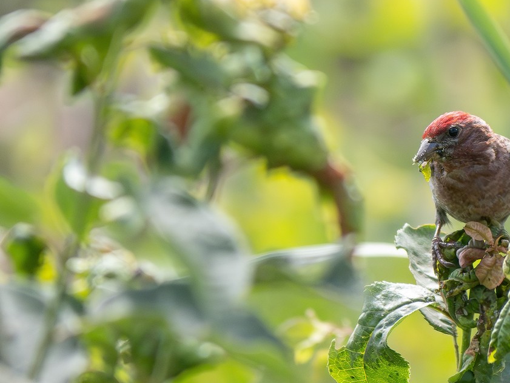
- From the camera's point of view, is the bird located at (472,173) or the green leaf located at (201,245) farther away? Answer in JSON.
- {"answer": "green leaf"}
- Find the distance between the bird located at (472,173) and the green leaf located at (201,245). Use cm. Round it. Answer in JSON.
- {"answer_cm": 14}
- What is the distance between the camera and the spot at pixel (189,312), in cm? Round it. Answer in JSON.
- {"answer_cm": 57}
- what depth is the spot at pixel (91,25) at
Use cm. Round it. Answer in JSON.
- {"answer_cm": 62}
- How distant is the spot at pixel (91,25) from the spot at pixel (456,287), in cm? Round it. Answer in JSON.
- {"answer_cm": 26}
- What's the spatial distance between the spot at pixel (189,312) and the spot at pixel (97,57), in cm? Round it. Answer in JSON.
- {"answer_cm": 14}
